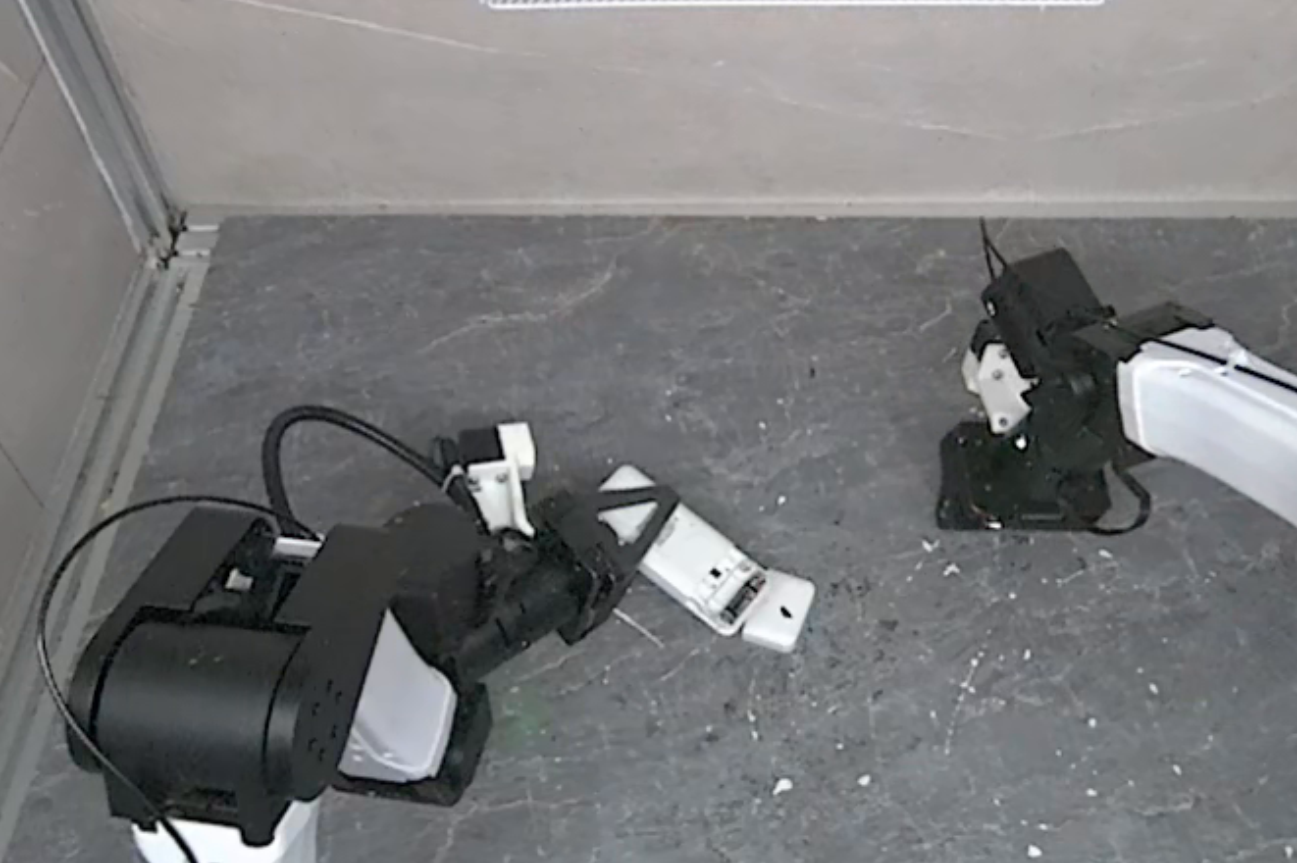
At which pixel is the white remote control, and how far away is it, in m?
(697, 559), 0.941 m
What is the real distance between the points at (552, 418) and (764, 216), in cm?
26.9
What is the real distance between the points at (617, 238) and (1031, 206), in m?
0.363
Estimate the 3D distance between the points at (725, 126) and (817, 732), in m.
0.516
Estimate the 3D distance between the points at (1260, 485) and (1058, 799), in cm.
32.2
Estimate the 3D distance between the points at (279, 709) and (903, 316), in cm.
70.0
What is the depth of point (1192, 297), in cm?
118.2
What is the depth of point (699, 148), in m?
1.212
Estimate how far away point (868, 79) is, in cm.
115.8
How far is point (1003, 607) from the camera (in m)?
0.995
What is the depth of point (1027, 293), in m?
0.867
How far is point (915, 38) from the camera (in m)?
1.133
